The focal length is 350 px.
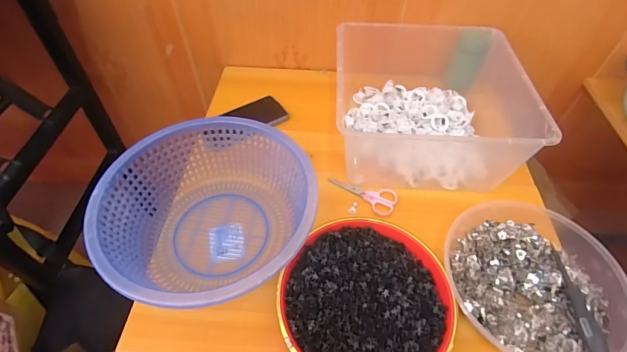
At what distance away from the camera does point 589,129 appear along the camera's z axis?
3.450 ft

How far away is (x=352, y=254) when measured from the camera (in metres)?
0.47

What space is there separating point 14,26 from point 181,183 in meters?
0.61

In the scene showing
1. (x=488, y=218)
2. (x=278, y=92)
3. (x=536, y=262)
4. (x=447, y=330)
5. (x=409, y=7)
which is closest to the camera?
(x=447, y=330)

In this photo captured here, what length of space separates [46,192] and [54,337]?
0.52 m

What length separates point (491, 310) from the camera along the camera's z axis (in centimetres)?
43.9

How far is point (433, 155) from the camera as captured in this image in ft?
1.92

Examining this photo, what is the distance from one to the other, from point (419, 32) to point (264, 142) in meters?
0.38

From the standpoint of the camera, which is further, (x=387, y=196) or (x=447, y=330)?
(x=387, y=196)

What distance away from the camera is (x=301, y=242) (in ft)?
1.30

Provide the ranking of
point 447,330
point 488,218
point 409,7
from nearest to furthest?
point 447,330 < point 488,218 < point 409,7

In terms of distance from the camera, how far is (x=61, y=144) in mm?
1087

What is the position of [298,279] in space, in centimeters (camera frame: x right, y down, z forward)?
(-2.0, 13.5, 45.3)

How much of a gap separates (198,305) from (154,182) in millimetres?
239

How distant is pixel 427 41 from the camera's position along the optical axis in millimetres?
674

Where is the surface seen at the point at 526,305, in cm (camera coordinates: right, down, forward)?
(27.6, 16.8, 44.8)

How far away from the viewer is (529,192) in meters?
0.57

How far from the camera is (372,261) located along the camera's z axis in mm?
464

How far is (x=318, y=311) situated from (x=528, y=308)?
0.27m

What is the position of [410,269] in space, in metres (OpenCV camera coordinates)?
(0.129, 0.125, 0.463)

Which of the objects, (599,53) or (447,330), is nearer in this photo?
(447,330)

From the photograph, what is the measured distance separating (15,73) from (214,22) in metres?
0.52

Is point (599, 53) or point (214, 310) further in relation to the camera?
point (599, 53)
